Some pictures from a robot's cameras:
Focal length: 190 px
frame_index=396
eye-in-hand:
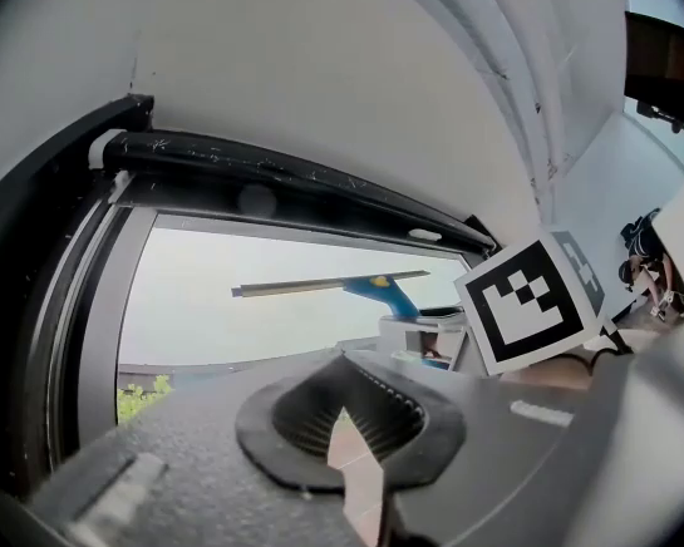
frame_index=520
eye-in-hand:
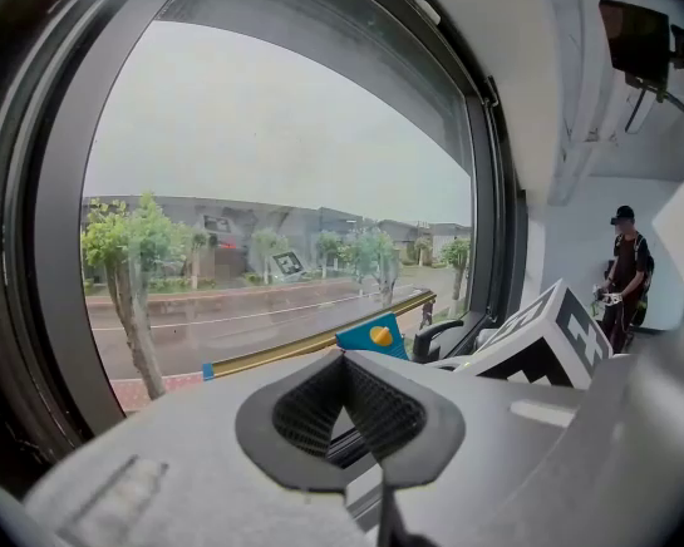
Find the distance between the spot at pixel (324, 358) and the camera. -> 0.098 m
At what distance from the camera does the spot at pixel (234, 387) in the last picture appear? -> 0.068 m
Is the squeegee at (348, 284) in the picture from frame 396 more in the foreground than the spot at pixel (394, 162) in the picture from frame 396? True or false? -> true
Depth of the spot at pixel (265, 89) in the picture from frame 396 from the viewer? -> 0.171 m
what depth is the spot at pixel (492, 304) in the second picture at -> 0.506 m
